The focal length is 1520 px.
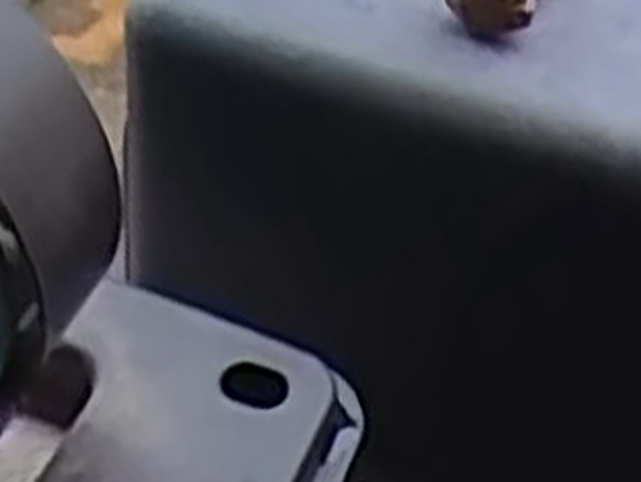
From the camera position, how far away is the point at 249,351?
0.40 m

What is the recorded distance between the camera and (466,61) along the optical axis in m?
0.41

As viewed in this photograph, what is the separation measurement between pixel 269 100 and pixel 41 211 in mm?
107

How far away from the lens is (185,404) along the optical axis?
39.0cm

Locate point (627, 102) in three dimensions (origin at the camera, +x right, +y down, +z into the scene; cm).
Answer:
(7.9, -3.5, 38.7)

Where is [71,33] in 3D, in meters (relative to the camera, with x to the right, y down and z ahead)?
(-0.147, -0.123, 0.903)

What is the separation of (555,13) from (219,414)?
141 millimetres

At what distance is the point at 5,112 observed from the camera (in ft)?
1.01

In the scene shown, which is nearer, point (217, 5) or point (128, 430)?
point (128, 430)

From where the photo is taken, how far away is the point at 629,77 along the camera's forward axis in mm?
392

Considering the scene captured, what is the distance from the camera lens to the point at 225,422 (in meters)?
0.39

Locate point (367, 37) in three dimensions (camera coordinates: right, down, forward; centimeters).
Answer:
(1.3, -5.6, 42.0)

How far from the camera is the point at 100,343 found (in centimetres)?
40.0

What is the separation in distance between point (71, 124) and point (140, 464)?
96 millimetres

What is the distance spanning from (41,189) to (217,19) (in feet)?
0.40

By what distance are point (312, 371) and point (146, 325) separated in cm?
4.7

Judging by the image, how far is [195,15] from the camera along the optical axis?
1.392ft

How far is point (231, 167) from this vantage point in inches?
16.39

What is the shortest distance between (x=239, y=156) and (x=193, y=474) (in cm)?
9.0
